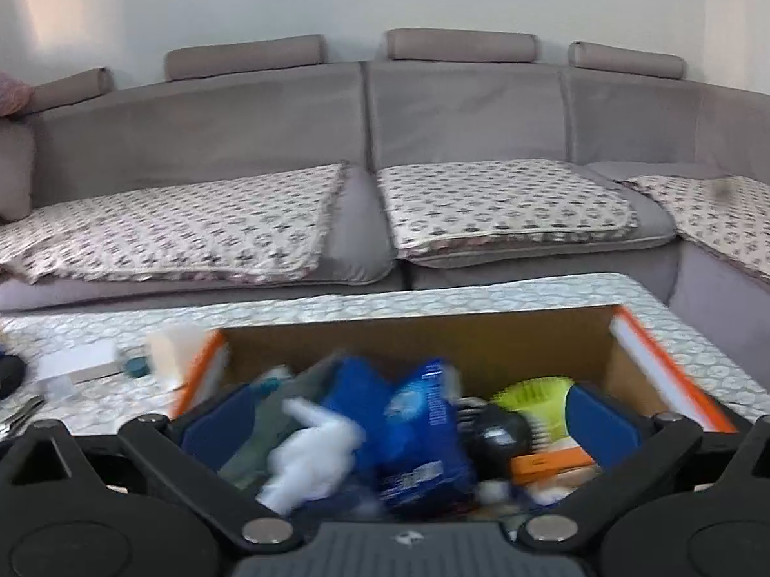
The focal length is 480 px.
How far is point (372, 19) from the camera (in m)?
1.500
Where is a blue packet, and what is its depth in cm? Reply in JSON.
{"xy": [424, 467], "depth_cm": 22.8}
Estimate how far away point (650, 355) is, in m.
0.270
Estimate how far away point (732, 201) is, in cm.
111.2
